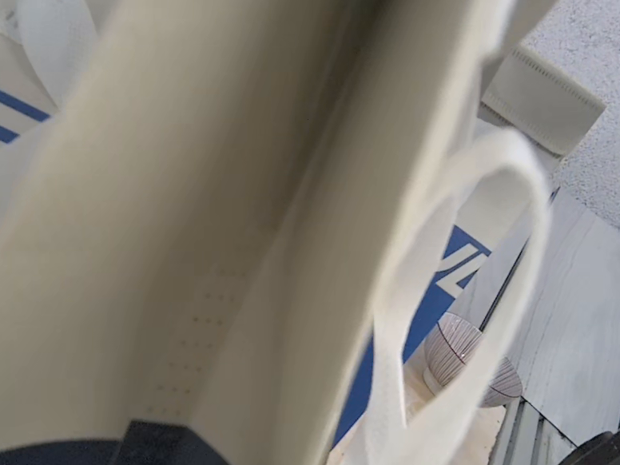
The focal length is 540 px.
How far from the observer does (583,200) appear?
71.0 cm

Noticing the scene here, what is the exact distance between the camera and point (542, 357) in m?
0.733

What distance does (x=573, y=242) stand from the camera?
2.347ft

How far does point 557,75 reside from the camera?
314 millimetres

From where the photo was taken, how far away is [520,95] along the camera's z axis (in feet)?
1.032

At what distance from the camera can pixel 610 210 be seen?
702 millimetres

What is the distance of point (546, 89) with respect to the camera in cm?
31.5

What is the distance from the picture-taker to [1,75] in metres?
0.151

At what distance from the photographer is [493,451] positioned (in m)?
0.575

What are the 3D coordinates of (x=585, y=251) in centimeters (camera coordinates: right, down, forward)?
(31.4, 2.9, 71.0)
